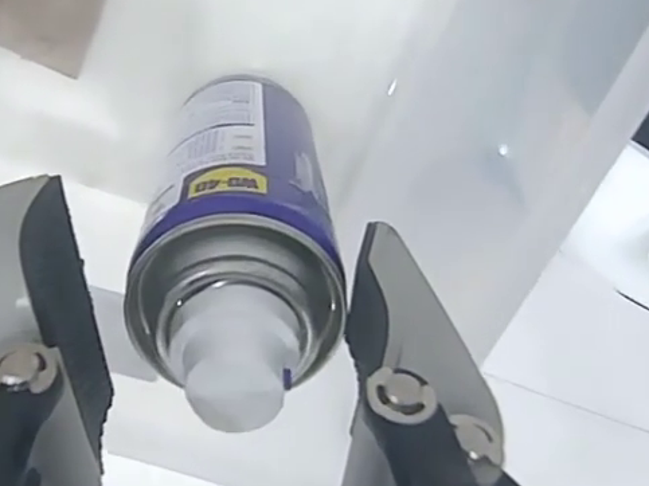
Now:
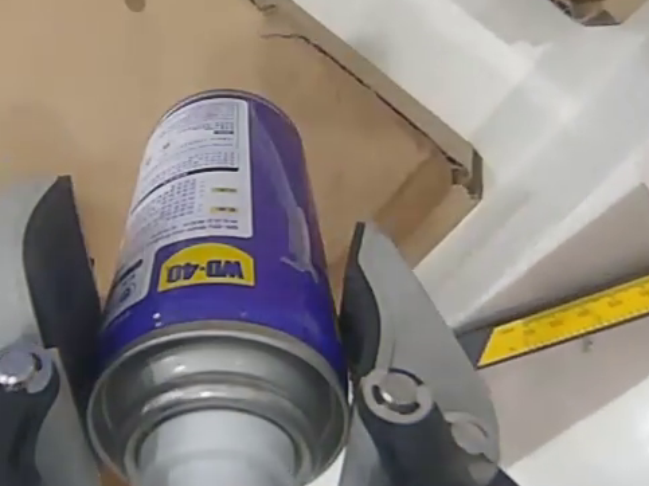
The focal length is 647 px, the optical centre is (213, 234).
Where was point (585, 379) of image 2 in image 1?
out of view
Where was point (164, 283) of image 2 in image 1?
moved
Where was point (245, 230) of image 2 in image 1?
moved
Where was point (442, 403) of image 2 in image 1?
on the gripper
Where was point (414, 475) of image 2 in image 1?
on the gripper
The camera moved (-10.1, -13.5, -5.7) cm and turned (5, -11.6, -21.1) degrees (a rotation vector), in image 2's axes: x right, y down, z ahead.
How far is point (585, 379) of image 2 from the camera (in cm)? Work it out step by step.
In image 1: out of view, so can't triangulate
Depth ≈ 23.6 cm
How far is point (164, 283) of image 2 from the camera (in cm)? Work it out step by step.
In image 1: it moved, so can't triangulate
Depth ≈ 11.0 cm
